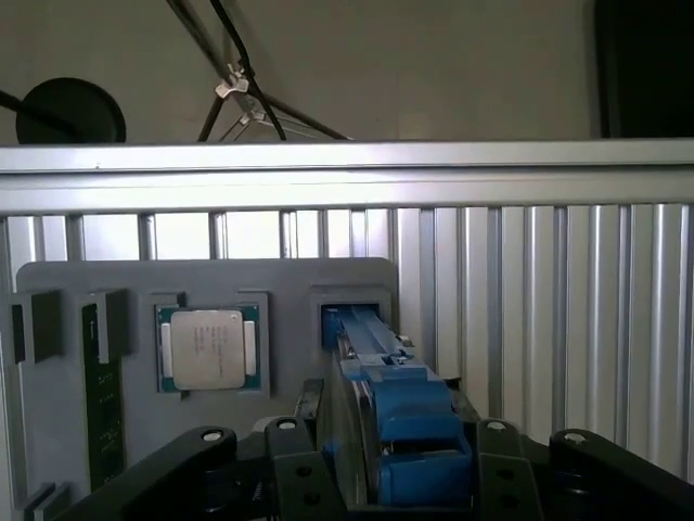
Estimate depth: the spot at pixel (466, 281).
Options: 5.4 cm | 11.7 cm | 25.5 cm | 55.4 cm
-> 25.5 cm
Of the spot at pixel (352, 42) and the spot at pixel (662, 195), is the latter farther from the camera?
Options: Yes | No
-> No
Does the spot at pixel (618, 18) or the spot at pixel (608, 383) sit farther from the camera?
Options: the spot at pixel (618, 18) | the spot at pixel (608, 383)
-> the spot at pixel (618, 18)
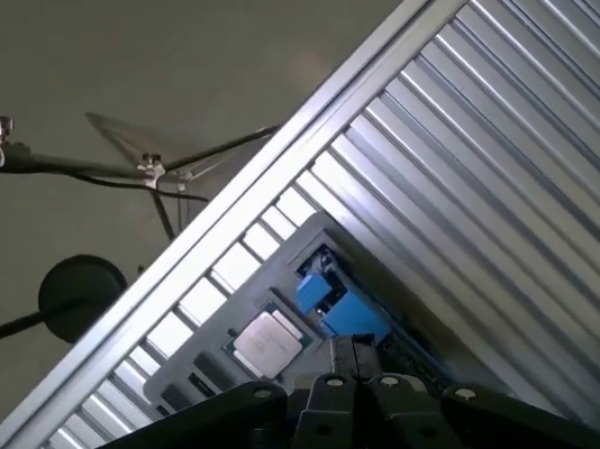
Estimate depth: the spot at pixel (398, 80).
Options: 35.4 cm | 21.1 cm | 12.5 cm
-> 35.4 cm
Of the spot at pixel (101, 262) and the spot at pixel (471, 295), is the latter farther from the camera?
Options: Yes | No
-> No
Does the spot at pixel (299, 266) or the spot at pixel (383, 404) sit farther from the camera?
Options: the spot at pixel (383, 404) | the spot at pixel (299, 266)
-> the spot at pixel (299, 266)
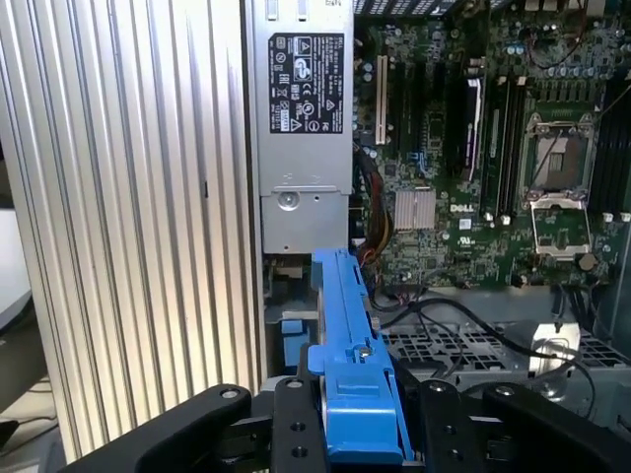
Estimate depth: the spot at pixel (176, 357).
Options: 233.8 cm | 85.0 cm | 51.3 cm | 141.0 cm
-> 51.3 cm
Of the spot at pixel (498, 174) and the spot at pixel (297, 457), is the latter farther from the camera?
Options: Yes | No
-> No
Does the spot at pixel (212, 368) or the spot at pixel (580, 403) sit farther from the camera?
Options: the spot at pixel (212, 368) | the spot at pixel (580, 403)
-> the spot at pixel (212, 368)
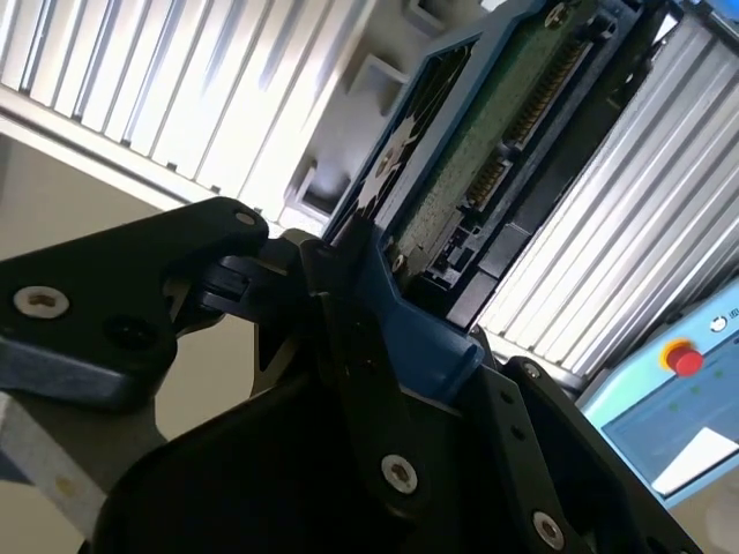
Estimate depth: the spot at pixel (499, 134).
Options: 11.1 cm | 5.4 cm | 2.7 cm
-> 11.1 cm
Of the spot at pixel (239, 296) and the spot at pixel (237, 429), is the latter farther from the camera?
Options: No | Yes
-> No
